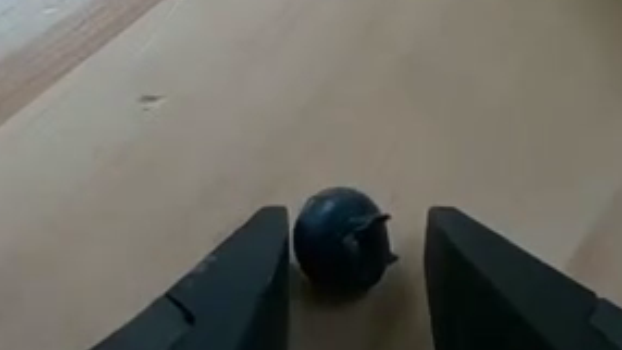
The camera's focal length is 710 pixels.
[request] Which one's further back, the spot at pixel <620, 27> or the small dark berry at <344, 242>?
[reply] The spot at pixel <620, 27> sits farther back.
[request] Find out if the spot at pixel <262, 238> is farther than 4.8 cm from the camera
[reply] Yes.
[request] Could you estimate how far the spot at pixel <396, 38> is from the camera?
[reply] About 0.136 m from the camera.
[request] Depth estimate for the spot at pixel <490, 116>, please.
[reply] Somewhere near 0.128 m.
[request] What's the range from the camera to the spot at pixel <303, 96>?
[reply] It's roughly 0.129 m from the lens.
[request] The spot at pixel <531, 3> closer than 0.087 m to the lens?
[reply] No.
